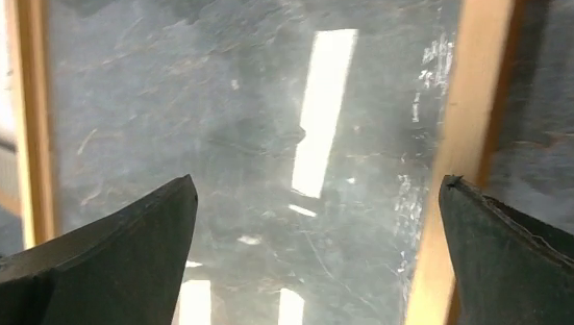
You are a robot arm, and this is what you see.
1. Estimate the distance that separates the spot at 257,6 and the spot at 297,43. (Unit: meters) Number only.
0.029
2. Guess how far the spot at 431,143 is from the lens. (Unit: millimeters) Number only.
174
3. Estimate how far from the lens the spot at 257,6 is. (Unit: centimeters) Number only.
21.3
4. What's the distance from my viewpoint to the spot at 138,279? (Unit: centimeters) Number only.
10.7
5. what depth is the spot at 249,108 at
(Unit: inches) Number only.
9.0
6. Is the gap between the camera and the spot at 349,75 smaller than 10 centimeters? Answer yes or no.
No.
